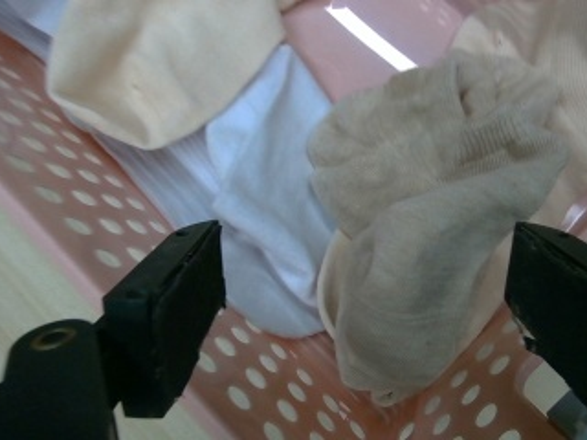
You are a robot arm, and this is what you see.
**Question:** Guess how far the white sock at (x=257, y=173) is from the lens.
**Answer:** It's roughly 16.1 centimetres from the lens.

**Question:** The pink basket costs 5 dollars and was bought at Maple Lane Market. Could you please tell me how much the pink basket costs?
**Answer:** The pink basket costs 5 dollars.

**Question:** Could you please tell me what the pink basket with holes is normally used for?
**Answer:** It is normally used for holding or carrying items such as laundry.

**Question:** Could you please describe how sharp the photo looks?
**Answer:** Slightly soft and blurry.

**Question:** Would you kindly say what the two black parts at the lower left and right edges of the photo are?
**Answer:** They are the fingers of a gripper.

